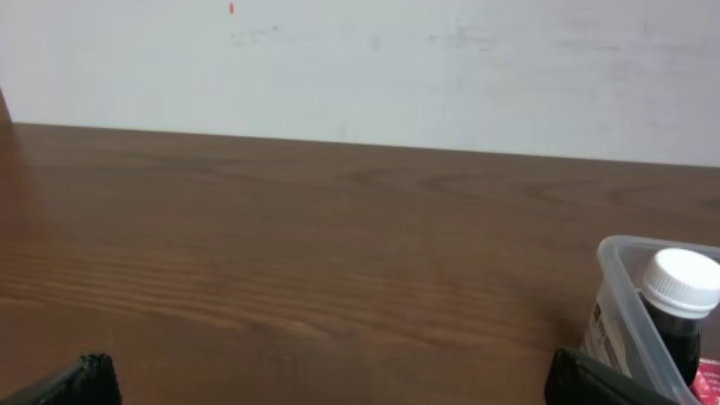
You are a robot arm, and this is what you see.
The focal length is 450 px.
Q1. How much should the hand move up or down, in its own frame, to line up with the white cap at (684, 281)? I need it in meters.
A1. 0.050 down

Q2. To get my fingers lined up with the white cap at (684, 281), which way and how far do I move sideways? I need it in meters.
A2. 0.172 to the right

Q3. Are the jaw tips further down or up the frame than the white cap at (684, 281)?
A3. down

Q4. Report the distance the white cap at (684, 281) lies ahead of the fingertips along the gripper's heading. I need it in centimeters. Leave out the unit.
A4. 10.7

